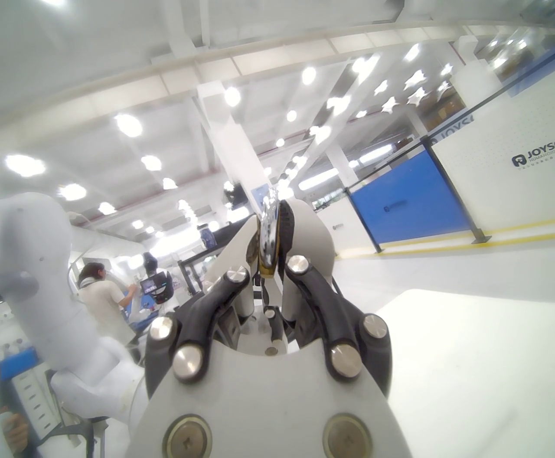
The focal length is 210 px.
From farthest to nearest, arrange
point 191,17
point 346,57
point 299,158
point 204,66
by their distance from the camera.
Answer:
point 299,158 > point 346,57 > point 204,66 > point 191,17

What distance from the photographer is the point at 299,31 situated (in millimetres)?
3532

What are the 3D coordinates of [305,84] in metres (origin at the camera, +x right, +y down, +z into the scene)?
(0.638, -2.844, 4.299)

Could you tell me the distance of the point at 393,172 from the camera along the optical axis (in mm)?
2505

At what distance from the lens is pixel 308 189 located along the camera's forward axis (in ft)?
20.691

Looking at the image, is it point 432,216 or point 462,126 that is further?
point 432,216

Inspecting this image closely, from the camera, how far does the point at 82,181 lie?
3.767 metres

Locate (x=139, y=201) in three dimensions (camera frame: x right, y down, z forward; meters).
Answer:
(-3.338, -0.443, 5.026)

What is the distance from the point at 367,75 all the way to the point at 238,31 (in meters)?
2.864

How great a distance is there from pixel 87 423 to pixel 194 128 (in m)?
4.339

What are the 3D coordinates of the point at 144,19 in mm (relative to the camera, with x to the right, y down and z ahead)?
(-1648, -2517, 2394)

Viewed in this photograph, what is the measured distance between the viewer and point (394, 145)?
18.473ft

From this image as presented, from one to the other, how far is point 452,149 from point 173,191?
17.955ft

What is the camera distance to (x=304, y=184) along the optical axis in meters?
6.323

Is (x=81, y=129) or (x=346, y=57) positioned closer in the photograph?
(x=81, y=129)

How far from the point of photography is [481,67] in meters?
3.713

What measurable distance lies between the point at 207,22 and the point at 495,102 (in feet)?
11.290

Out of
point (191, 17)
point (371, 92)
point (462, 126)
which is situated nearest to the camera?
point (462, 126)

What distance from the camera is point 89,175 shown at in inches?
147.35

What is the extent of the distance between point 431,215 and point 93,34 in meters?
4.534

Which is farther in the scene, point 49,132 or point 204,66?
point 204,66

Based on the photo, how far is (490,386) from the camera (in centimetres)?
27.4

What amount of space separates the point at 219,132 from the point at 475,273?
3.802 metres
